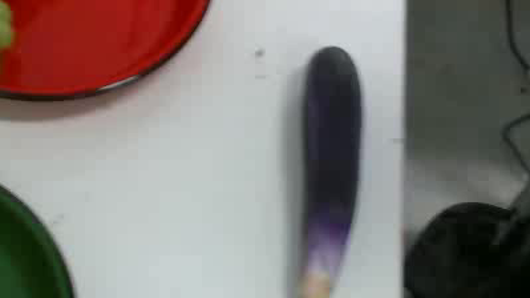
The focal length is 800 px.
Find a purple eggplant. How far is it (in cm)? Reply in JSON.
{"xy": [332, 85], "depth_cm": 52.8}
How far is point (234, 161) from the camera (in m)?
0.543
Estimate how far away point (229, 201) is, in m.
0.532
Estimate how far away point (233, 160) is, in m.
0.544
